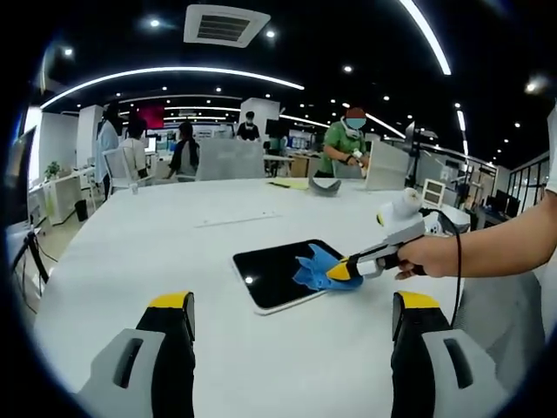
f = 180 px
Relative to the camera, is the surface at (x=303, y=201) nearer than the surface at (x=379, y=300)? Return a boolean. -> false
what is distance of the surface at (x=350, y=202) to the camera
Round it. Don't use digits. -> eighty-eight centimetres
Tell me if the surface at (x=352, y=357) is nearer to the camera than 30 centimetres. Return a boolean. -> true
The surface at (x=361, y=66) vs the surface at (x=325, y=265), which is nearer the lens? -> the surface at (x=325, y=265)
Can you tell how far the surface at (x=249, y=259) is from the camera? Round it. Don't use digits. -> thirty-six centimetres
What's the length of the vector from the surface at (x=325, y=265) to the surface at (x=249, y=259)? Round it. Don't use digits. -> fifteen centimetres
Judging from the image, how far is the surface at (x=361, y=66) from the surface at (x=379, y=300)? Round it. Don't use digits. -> four hundred twenty-three centimetres
